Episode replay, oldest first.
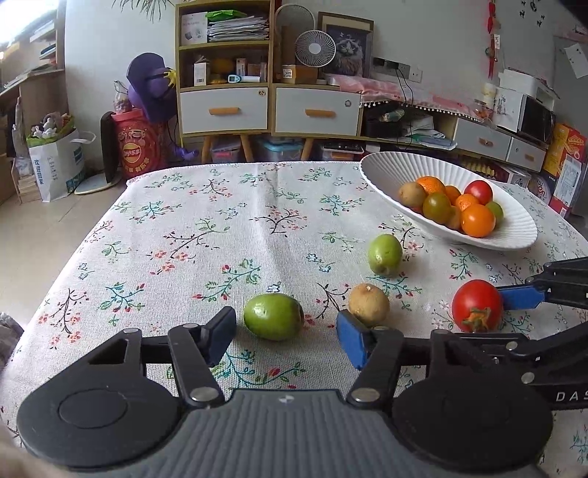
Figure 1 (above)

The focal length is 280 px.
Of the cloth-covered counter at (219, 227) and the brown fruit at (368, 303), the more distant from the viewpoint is the cloth-covered counter.
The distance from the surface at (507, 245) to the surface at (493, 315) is 0.082 m.
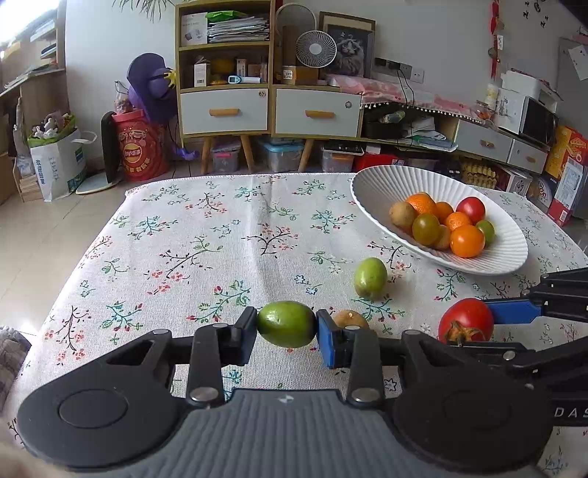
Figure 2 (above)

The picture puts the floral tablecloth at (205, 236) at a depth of 0.264 m.
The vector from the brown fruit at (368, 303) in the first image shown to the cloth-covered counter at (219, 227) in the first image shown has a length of 0.149 m.
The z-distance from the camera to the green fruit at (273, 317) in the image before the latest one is 0.141 m.
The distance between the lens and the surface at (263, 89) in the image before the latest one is 0.941 m.
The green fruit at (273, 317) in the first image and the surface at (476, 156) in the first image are 1.564 m apart.
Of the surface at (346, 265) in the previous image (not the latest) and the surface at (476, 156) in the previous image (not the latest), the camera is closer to the surface at (346, 265) in the previous image (not the latest).
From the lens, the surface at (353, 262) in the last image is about 0.240 m away.
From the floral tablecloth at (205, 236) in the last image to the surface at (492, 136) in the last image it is 1.573 m.
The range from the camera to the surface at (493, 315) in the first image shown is 0.130 m.
